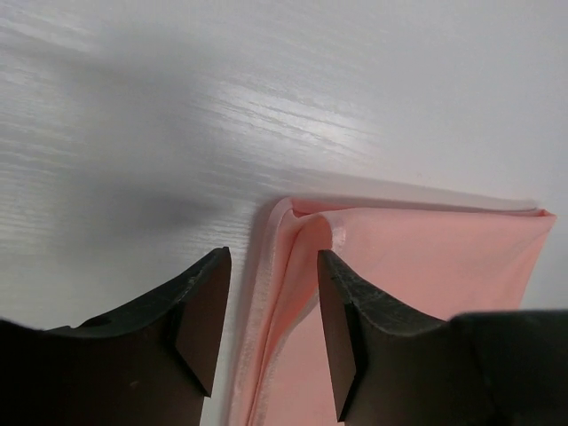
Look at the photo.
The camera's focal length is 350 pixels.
- range to the spot at pixel <86, 288>: 15.4 centimeters.
- the spot at pixel <12, 150> → the spot at pixel <86, 288> length: 6.4 centimeters.
- the spot at pixel <437, 248> rearward offset from the spot at pixel <337, 75>: 5.8 centimeters.
- lens-to-spot at pixel <12, 150> distance: 12.6 centimeters.
